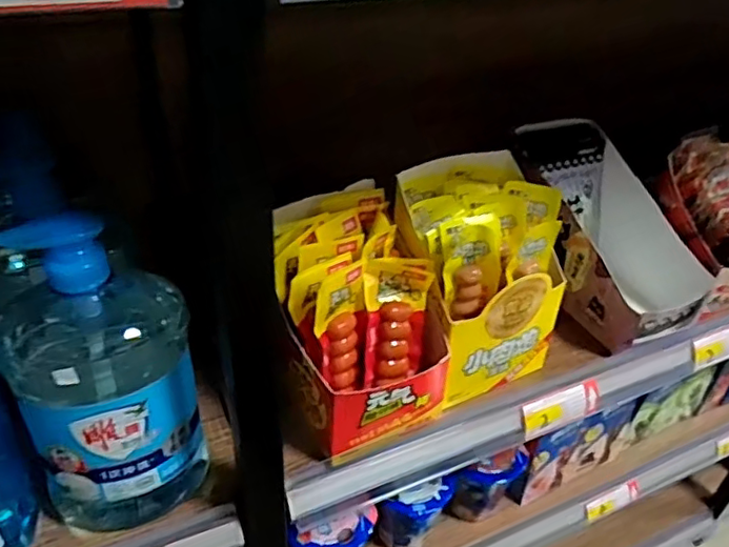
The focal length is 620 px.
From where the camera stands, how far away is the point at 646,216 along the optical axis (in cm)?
72.4

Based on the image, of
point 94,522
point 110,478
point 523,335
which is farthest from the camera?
point 523,335

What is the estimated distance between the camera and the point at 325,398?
1.594 ft

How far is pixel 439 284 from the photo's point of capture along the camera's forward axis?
0.519 metres

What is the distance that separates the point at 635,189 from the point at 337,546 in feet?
1.725

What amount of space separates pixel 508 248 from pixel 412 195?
10.1cm

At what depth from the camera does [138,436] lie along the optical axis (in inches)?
16.49

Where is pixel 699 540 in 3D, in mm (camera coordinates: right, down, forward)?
(687, 548, 1266)

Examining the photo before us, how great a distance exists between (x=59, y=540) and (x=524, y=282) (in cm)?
41.7

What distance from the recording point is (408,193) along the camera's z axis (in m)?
0.570

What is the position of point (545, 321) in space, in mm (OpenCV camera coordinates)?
(173, 46, 588)

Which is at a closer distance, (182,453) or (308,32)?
(182,453)

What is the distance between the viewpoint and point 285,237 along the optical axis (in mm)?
498

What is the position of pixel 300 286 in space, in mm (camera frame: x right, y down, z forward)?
(-50, 10, 484)

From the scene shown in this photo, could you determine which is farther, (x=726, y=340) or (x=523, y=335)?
(x=726, y=340)

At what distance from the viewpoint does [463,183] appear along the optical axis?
1.870ft

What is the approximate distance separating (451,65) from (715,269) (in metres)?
0.376

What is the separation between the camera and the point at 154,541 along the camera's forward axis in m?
0.469

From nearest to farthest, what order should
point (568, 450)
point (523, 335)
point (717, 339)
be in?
point (523, 335) → point (717, 339) → point (568, 450)

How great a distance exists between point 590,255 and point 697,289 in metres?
0.134

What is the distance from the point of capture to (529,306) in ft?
1.789

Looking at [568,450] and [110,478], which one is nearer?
[110,478]

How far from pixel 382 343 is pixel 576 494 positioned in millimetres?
523
